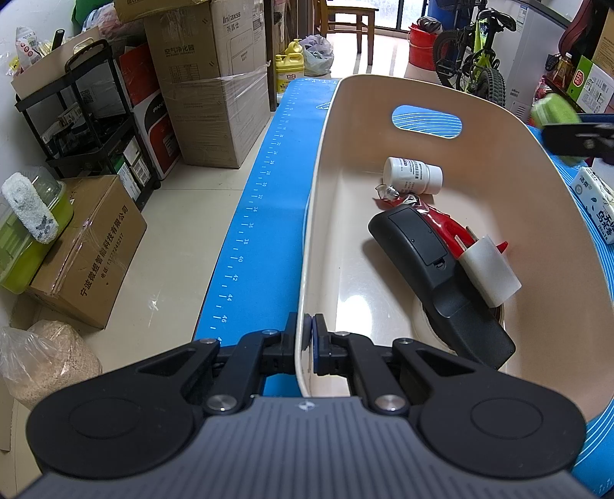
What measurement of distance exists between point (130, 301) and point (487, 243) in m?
0.845

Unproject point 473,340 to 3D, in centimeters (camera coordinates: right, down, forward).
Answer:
(12.2, 6.5, 17.9)

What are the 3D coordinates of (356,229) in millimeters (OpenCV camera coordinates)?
(46, -22, 274)

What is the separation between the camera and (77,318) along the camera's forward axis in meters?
0.606

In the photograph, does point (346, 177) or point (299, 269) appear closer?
point (299, 269)

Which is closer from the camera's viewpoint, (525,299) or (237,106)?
(525,299)

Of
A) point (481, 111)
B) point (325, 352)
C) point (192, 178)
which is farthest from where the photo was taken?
point (192, 178)

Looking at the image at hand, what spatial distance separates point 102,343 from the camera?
2.051 ft

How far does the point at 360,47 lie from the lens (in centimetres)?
174.7

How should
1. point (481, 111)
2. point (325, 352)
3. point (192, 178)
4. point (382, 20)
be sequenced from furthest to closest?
point (382, 20)
point (192, 178)
point (481, 111)
point (325, 352)

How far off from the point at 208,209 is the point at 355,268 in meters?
0.766

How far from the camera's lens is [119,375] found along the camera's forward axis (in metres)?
0.057

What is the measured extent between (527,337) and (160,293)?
2.665 feet

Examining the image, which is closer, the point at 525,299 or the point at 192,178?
the point at 525,299

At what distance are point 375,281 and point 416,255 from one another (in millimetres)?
48

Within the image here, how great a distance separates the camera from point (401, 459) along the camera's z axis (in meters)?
0.041

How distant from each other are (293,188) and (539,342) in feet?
0.936

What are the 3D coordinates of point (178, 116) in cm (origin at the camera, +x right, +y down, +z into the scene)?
(-45.1, -46.7, 83.6)

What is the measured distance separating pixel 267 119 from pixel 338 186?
102.3 centimetres

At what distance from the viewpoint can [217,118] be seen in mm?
832

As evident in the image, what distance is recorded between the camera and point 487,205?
0.283m

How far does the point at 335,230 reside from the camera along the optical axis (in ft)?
0.872

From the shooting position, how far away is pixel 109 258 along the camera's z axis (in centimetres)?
66.6
